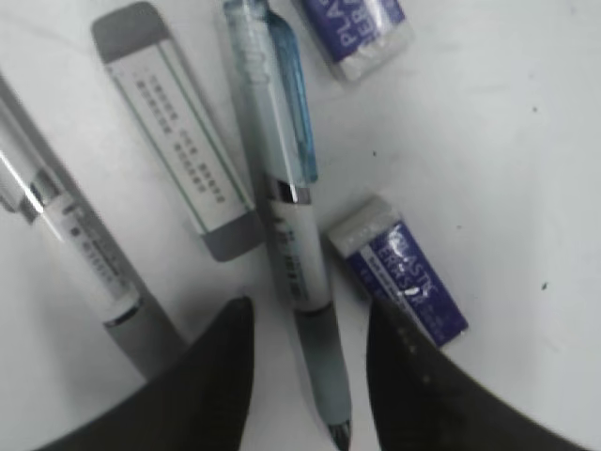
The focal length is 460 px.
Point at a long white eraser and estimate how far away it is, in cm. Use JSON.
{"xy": [179, 132], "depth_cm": 11.2}
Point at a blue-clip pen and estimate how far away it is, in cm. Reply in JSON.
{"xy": [286, 216], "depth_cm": 12.1}
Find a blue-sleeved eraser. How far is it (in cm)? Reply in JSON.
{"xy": [408, 283], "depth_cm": 13.0}
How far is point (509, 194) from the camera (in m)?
0.140
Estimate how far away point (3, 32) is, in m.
0.104
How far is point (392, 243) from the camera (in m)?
0.127
